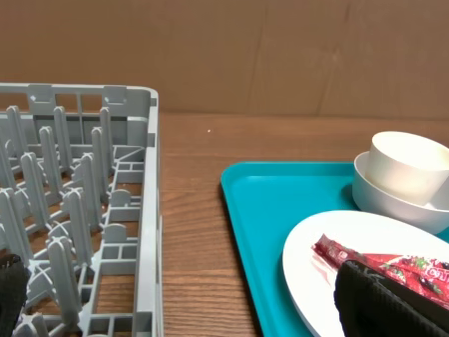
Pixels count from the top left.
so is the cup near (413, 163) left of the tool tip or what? nope
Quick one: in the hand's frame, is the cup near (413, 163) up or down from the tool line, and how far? down: 8.0 cm
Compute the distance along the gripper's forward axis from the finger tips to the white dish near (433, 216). 19.0 cm
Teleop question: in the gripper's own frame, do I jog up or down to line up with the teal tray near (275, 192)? down
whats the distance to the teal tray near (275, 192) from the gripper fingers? 33.3 cm
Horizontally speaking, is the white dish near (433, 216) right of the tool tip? yep
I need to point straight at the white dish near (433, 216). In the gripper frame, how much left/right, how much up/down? right: 24.9 cm, down: 12.0 cm
